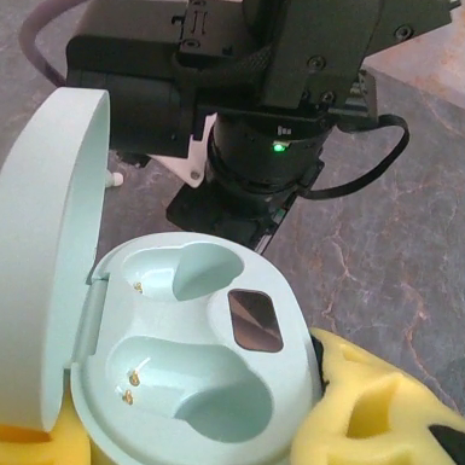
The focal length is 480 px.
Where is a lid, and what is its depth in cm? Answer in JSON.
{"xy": [41, 225], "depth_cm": 5.8}
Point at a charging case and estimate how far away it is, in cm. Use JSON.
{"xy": [175, 339], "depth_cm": 7.8}
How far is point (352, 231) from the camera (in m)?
0.431
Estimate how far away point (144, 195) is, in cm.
42.5
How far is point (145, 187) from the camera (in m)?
0.431
